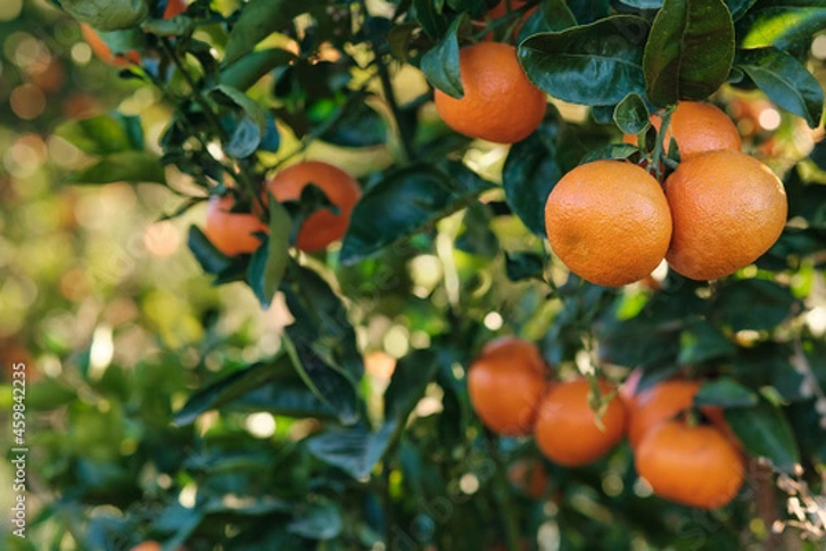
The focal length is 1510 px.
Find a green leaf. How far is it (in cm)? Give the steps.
Pixel: (406, 207)
Endpoints: (342, 245), (471, 171)
Span in pixels = √((471 − 342)² + (245 − 171)²) = 149 px
Real span ≈ 9.0 cm
Depth = focal length × real span / span in pixels = 1510 × 9.0 / 149 = 91.2 cm
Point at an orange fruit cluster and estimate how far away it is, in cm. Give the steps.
Pixel: (599, 431)
Endpoints: (467, 379), (742, 470)
Span in pixels = √((742 − 467)² + (470 − 379)²) = 290 px
Real span ≈ 19.8 cm
Depth = focal length × real span / span in pixels = 1510 × 19.8 / 290 = 103.1 cm
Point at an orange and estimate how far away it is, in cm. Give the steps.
Pixel: (723, 214)
Endpoints: (687, 276), (753, 159)
Span in pixels = √((753 − 687)² + (276 − 159)²) = 134 px
Real span ≈ 6.7 cm
Depth = focal length × real span / span in pixels = 1510 × 6.7 / 134 = 75.5 cm
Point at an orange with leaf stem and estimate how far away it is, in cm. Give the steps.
Pixel: (578, 423)
Endpoints: (537, 442), (622, 404)
Span in pixels = √((622 − 537)² + (442 − 404)²) = 93 px
Real span ≈ 6.4 cm
Depth = focal length × real span / span in pixels = 1510 × 6.4 / 93 = 103.9 cm
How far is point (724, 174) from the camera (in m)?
0.751
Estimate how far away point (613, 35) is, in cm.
78.0
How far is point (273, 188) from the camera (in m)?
0.959
